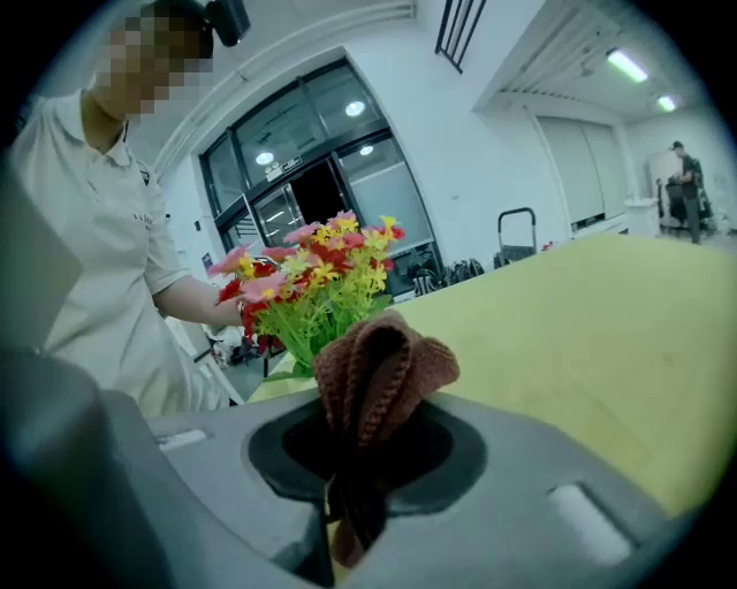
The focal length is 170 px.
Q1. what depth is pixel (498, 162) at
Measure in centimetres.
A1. around 175.1 centimetres

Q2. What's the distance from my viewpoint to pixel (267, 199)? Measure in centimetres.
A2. around 256.7 centimetres

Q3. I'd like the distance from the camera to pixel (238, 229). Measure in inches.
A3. around 109.5 inches

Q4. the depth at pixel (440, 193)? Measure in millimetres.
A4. around 2034 millimetres

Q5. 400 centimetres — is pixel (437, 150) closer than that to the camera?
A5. yes

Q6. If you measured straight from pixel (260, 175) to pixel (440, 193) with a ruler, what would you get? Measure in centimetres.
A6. around 296.4 centimetres

